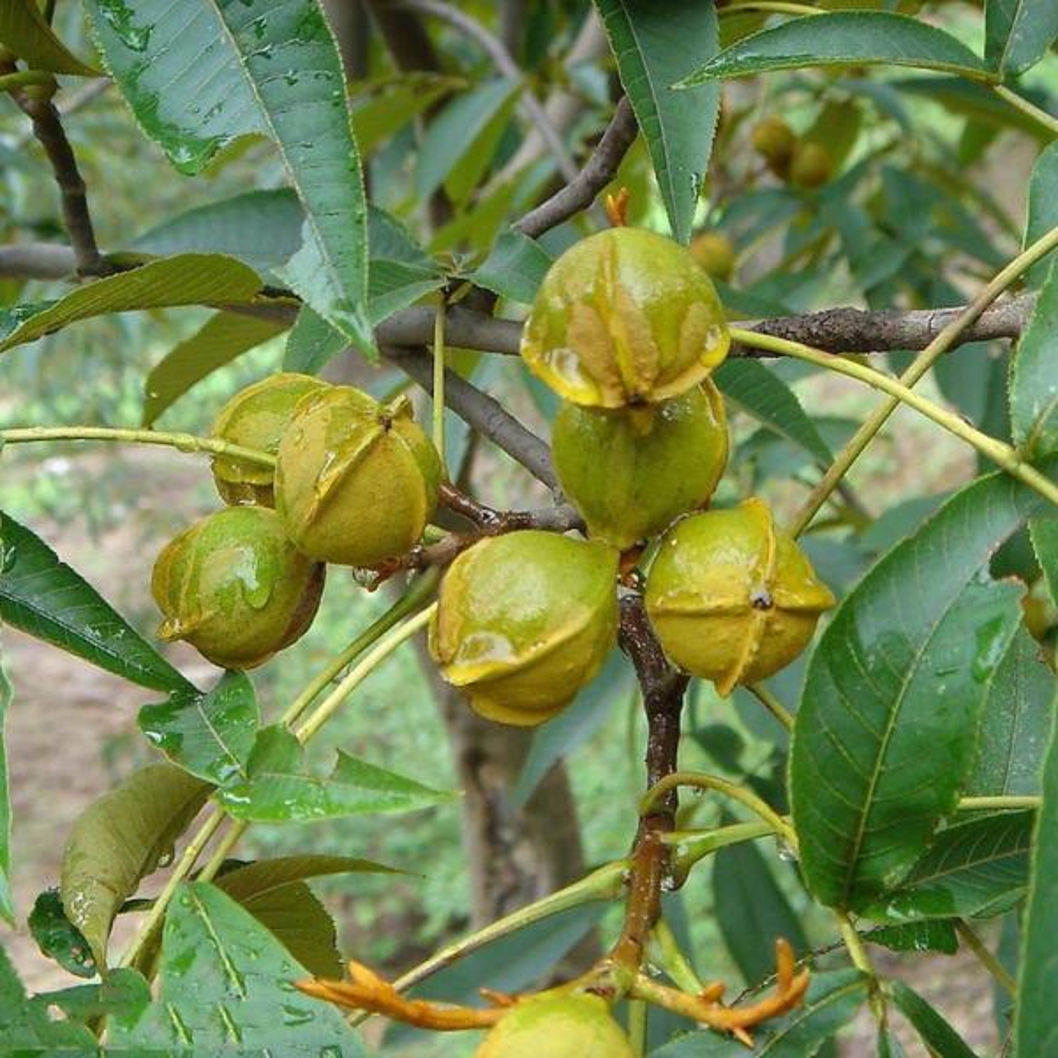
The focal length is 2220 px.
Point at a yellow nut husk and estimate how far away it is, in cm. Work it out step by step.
Location: (625, 321)
Edges: (522, 339), (720, 305)
Span in pixels = √((720 - 522)² + (339 - 305)²) = 201 px
Real span ≈ 3.2 cm
Distance from the camera = focal length × real span / span in pixels = 2220 × 3.2 / 201 = 35.3 cm
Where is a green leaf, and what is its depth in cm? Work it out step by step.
Location: (900, 697)
Edges: (822, 901), (995, 475)
Span in pixels = √((995 - 822)² + (901 - 475)²) = 460 px
Real span ≈ 6.9 cm
Distance from the camera = focal length × real span / span in pixels = 2220 × 6.9 / 460 = 33.3 cm
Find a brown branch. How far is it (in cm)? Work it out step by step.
Location: (66, 180)
Edges: (29, 92), (97, 274)
Span in pixels = √((97 - 29)² + (274 - 92)²) = 194 px
Real span ≈ 4.1 cm
Distance from the camera = focal length × real span / span in pixels = 2220 × 4.1 / 194 = 46.9 cm
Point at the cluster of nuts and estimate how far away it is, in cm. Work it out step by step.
Location: (528, 577)
Edges: (157, 561), (760, 503)
Span in pixels = √((760 - 157)² + (561 - 503)²) = 606 px
Real span ≈ 9.9 cm
Distance from the camera = focal length × real span / span in pixels = 2220 × 9.9 / 606 = 36.3 cm
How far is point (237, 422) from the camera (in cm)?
40.8
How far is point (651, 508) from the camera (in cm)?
36.7
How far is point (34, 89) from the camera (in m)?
0.438
